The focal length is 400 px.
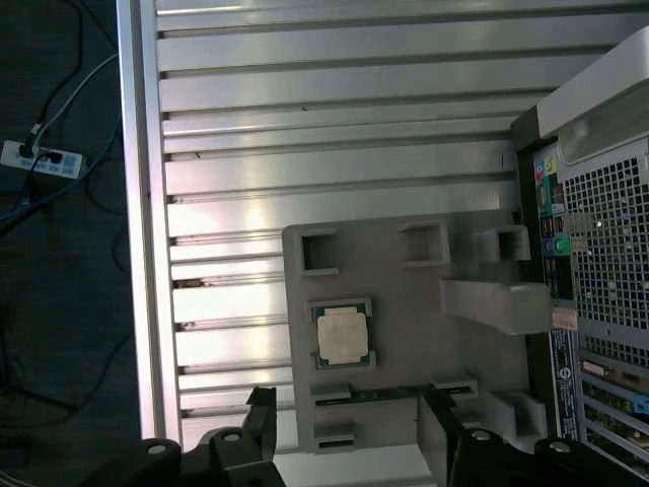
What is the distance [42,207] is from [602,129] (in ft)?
4.40

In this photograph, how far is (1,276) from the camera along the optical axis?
45.12 inches

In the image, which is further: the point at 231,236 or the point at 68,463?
the point at 68,463

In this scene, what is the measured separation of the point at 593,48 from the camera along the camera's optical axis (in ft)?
1.27

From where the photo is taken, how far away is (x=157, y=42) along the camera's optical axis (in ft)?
1.24

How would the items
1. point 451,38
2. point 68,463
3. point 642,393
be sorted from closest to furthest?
point 642,393 < point 451,38 < point 68,463

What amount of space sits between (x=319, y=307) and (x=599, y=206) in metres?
0.23

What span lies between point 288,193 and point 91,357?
106.7 cm

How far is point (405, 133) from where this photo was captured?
380 millimetres

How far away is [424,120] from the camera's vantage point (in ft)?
1.25

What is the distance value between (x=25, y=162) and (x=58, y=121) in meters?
0.15

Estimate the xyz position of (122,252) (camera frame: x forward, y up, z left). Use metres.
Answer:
(1.163, -0.010, 0.590)

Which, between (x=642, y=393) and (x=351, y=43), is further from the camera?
(x=351, y=43)

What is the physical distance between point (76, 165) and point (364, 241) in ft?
3.65

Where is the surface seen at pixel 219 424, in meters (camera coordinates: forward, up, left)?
(0.360, -0.159, 0.095)

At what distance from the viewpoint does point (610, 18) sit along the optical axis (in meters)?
0.39

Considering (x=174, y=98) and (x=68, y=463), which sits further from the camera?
(x=68, y=463)

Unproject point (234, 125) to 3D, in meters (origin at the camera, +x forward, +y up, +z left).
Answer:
(0.377, 0.116, 0.084)

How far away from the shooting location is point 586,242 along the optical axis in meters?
0.30

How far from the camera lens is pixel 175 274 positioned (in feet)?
1.21

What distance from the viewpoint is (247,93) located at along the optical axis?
378mm

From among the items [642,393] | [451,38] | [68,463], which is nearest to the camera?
[642,393]

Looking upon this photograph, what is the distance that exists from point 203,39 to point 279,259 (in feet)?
0.73
